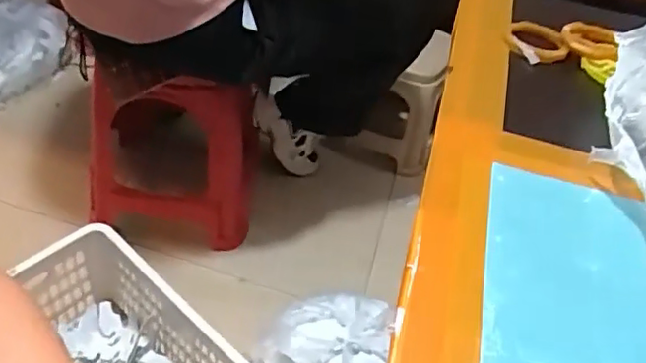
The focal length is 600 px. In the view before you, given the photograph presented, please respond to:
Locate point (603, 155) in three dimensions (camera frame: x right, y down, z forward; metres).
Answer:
(0.200, -0.019, 0.442)

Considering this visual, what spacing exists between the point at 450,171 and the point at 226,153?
108.1cm

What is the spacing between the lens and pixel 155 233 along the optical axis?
129.3 cm

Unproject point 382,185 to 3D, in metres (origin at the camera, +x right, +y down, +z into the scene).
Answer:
(0.149, 0.009, 1.548)

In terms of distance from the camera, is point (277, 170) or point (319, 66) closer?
point (319, 66)

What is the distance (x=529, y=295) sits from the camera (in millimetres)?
373

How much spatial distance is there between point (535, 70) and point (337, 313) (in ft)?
1.834

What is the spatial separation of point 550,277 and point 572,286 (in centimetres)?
1.4

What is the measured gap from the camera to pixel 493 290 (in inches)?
14.58

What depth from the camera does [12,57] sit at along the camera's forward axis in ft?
4.813

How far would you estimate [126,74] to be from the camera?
99.0 cm

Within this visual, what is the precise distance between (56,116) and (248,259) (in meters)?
0.660

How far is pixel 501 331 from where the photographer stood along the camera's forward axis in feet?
1.157

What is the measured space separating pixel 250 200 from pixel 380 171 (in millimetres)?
338

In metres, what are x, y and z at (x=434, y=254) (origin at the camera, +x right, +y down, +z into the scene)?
(0.071, 0.046, 0.393)

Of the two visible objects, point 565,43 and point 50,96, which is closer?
point 565,43

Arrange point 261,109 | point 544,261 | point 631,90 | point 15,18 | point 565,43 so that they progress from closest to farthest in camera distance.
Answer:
point 544,261, point 631,90, point 565,43, point 261,109, point 15,18

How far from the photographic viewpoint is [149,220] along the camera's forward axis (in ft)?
4.345

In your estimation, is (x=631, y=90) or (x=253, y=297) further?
(x=253, y=297)

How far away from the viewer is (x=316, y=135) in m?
1.393

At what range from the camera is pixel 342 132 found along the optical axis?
1.412 meters

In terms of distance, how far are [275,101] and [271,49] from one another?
397mm

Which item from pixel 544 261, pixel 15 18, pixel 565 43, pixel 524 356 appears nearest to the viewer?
pixel 524 356
